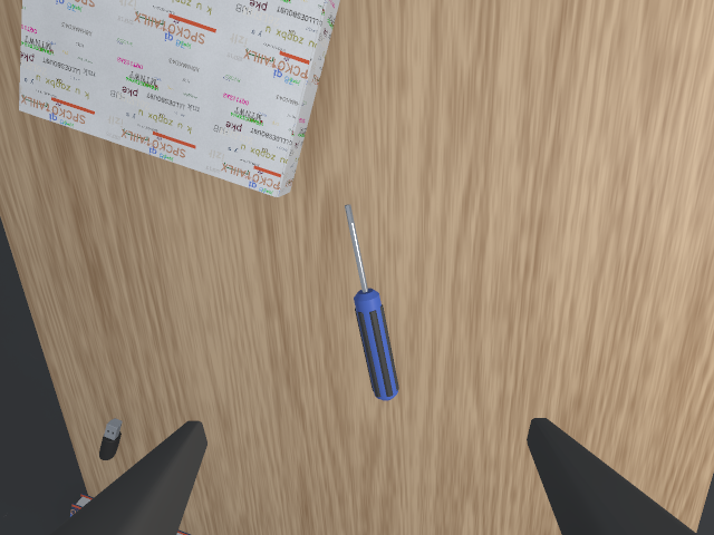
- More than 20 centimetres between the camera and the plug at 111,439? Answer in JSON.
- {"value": true}
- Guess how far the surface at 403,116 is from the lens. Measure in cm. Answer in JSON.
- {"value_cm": 20.9}
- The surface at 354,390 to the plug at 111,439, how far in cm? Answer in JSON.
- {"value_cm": 18.1}
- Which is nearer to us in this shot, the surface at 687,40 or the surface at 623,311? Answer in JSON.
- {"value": "surface at 687,40"}
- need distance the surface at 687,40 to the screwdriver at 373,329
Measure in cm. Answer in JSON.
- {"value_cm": 20.9}
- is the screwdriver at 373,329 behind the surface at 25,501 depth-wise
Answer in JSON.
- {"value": false}
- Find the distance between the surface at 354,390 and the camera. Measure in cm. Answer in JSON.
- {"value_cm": 26.3}
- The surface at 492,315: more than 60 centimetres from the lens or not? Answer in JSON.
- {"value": false}
